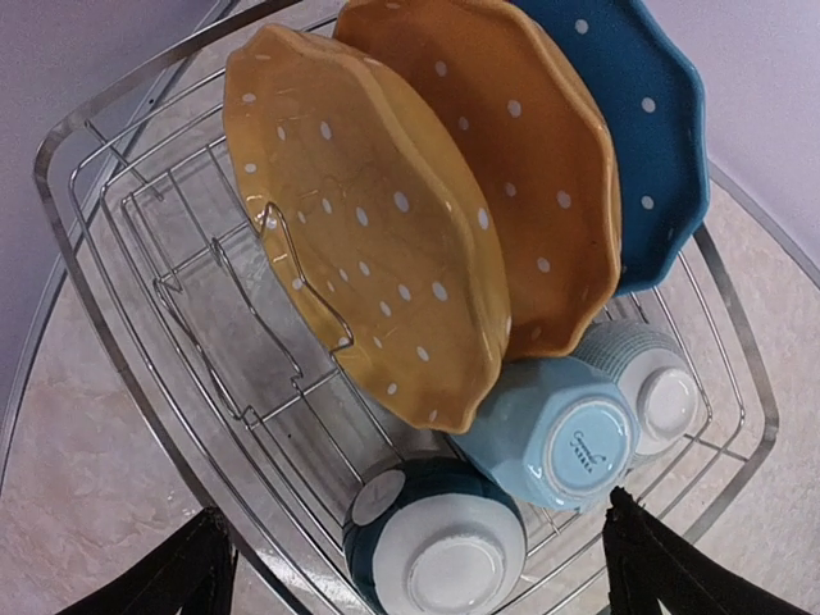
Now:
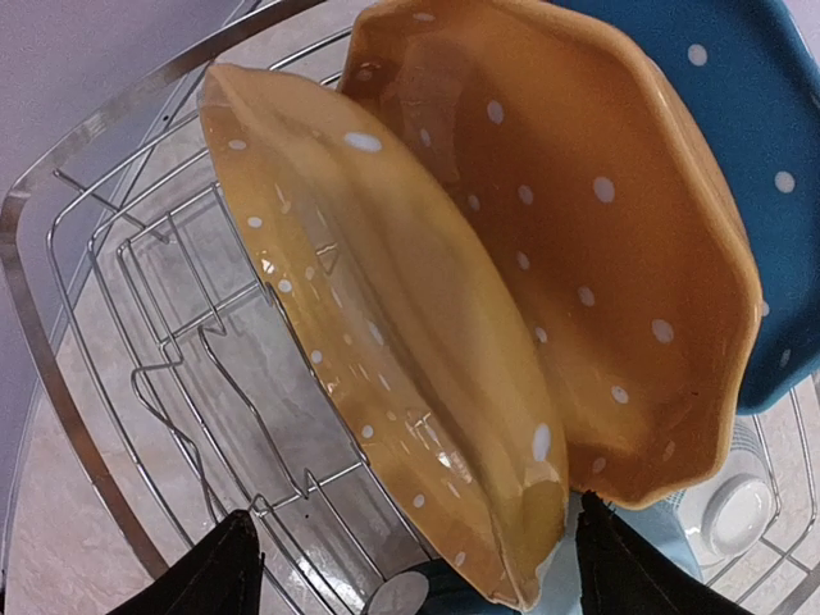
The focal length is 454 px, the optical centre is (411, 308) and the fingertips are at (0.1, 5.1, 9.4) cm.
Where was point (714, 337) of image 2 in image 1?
[595, 192]
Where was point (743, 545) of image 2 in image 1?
[680, 429]
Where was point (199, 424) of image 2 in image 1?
[197, 352]
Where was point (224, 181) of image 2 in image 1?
[230, 132]
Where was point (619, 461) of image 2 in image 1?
[551, 323]
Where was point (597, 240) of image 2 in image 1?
[516, 144]
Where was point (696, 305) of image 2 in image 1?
[582, 169]
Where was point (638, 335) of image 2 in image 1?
[549, 208]
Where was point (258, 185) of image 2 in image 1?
[258, 134]
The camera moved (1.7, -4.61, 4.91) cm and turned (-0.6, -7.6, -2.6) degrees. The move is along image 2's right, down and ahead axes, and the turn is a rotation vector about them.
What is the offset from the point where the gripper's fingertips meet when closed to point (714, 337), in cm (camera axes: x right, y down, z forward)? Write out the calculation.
In image 1: (595, 192)
Lens distortion: too large to triangulate
Estimated depth ≈ 8.3 cm
Right of the camera ≈ 6.6 cm
Down from the camera ≈ 0.6 cm
Offset = (right, down, depth) - fingertips = (6.6, 0.6, 8.3) - (0.1, 5.1, 9.4) = (6.5, -4.5, -1.1) cm
Between the fingers? no
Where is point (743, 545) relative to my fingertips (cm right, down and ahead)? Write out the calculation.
In image 1: (680, 429)
Lens distortion: too large to triangulate
Estimated depth ≈ 18.1 cm
Right of the camera ≈ 18.6 cm
Down from the camera ≈ 13.3 cm
Offset = (right, down, depth) - fingertips = (18.6, 13.3, 18.1) - (0.1, 5.1, 9.4) = (18.5, 8.2, 8.7) cm
Between the fingers? no
